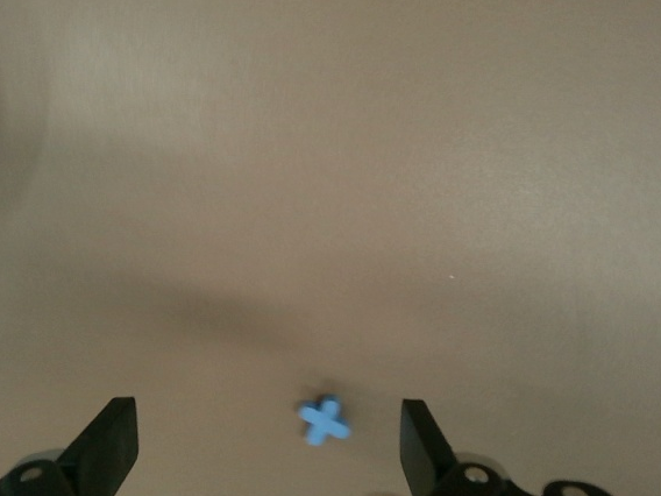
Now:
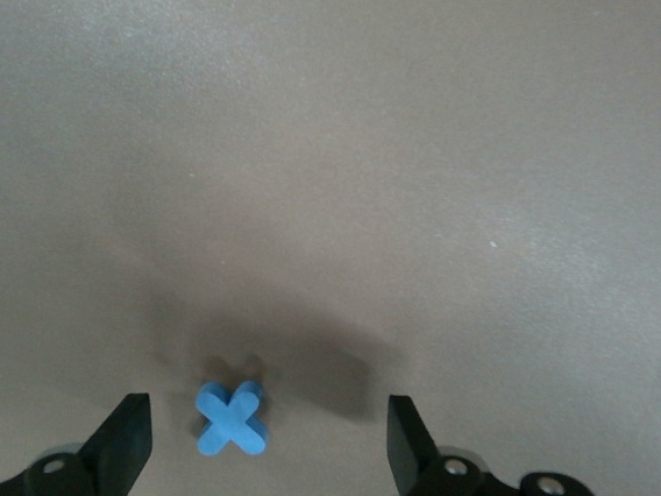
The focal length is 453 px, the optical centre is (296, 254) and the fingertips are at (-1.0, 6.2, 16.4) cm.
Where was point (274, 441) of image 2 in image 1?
[356, 428]
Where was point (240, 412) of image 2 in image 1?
[328, 414]
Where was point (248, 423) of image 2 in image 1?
[335, 419]
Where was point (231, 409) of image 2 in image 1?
[322, 413]
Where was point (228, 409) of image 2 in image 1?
[320, 413]
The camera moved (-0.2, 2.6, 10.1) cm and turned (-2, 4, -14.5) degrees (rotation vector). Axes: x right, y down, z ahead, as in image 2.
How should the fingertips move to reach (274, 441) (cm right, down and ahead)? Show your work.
Match in image 1: (356, 428)
Lens distortion: small
With the camera's turn undone = (356, 428) rotated by (2, -4, 14.5) degrees = (281, 415)
Parallax in y = 415 - 441 = -26 px
Pixels from centre = 415 - 254 = 161 px
Depth = (focal length * move down - pixels from centre * move ahead) / parallax = (453 * 2.6 - 161 * 10.1) / (-26) = (1177.8 - 1626.1) / (-26) = -448.3 / (-26) = 17.2 cm
Right of the camera = (x - centre x) * depth / focal length = (274 - 296) * 17.2 / 453 = -0.8 cm
Down from the camera = (y - centre y) * depth / focal length = (441 - 254) * 17.2 / 453 = 7.1 cm
Offset = (right, down, depth) - fingertips = (-0.8, 7.1, 17.2) - (-1.0, 6.2, 16.4) = (0.2, 0.9, 0.8) cm
Between the fingers? maybe
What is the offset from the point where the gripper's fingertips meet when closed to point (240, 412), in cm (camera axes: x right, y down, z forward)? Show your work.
Match in image 1: (328, 414)
Lens distortion: small
With the camera's turn undone = (328, 414) rotated by (2, -4, 14.5) degrees = (258, 396)
Parallax in x = 258 - 240 = 18 px
Pixels from centre = 258 - 296 = -38 px
Depth = (focal length * move right - pixels from centre * move ahead) / parallax = (453 * (-0.2) - (-38) * 10.1) / 18 = (-90.6 - (-383.8)) / 18 = 293.2 / 18 = 16.3 cm
Right of the camera = (x - centre x) * depth / focal length = (240 - 296) * 16.3 / 453 = -2.0 cm
Down from the camera = (y - centre y) * depth / focal length = (412 - 254) * 16.3 / 453 = 5.7 cm
Offset = (right, down, depth) - fingertips = (-2.0, 5.7, 16.3) - (-1.0, 6.2, 16.4) = (-1.0, -0.5, -0.1) cm
Between the fingers? yes
